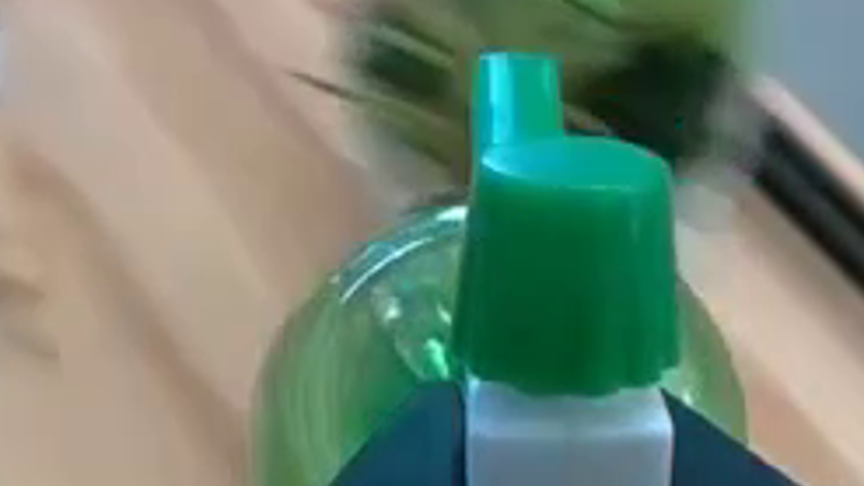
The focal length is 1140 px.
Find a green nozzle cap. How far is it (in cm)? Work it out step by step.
Location: (564, 326)
Opposite edges: (566, 138), (566, 393)
Apparent size = 393 - 138 = 255 px
True size ~ 2.0 cm
Distance = focal length * true size / apparent size = 1140 * 2.0 / 255 = 8.9 cm
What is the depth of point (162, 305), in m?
0.461
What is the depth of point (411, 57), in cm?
34.2
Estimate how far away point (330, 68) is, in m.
0.508
